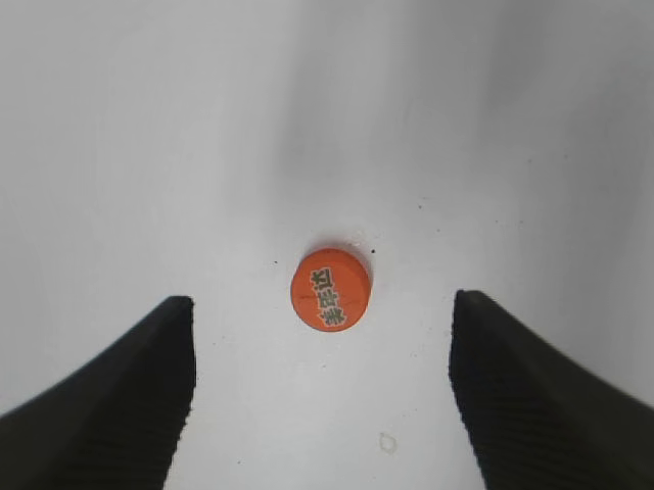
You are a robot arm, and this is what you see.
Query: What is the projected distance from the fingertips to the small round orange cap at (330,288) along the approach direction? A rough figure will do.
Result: Something like 54 millimetres.
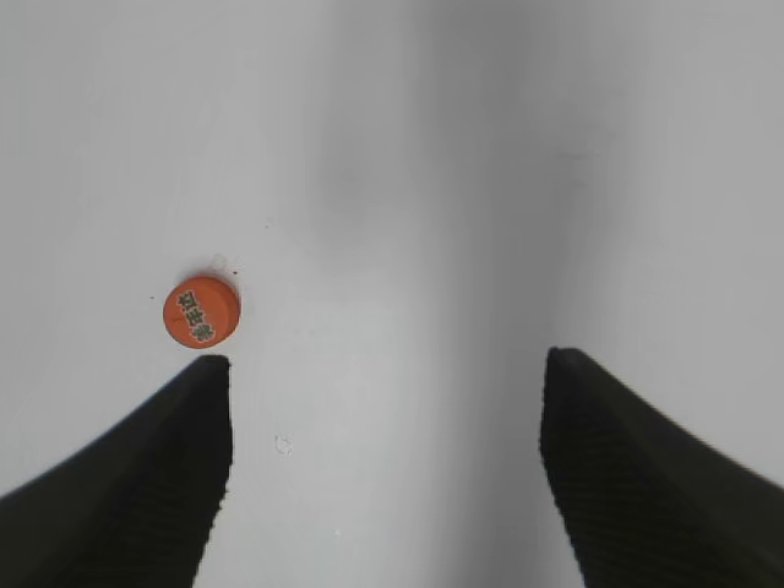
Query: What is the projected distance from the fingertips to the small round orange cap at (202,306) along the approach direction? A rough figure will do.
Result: Something like 121 millimetres.
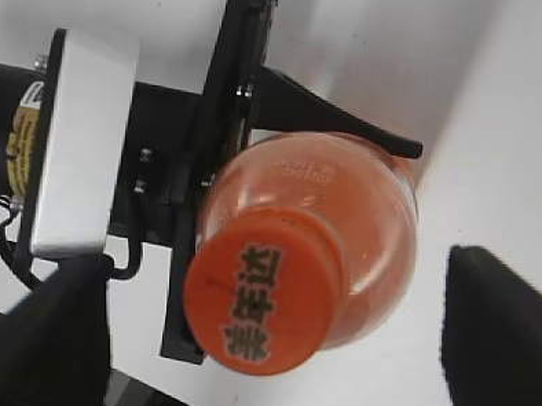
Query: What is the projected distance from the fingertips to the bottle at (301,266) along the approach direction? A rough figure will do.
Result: Something like 7 millimetres.
